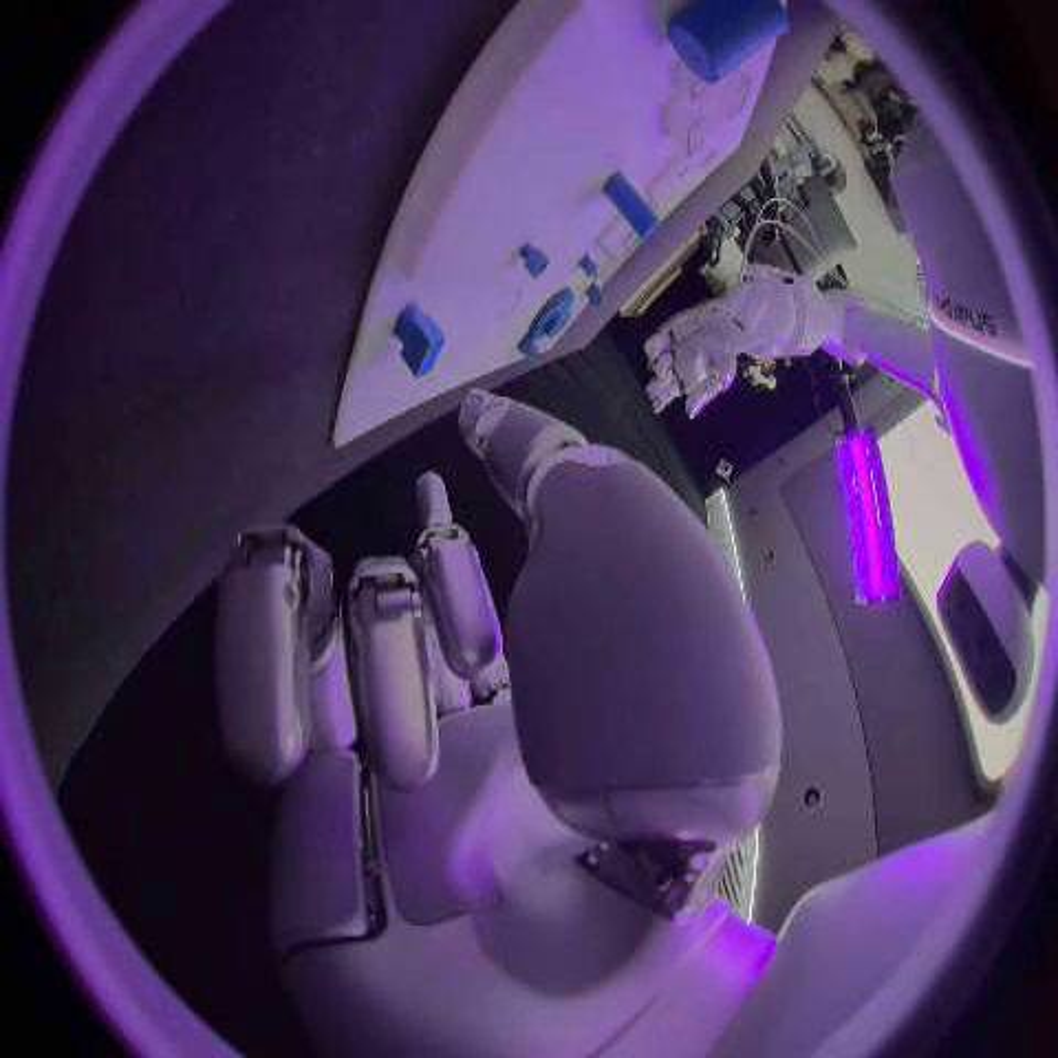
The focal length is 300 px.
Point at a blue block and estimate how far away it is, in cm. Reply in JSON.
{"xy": [419, 340], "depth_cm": 13.0}
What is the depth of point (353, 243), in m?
0.080
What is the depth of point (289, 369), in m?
0.100
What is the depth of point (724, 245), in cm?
97.0
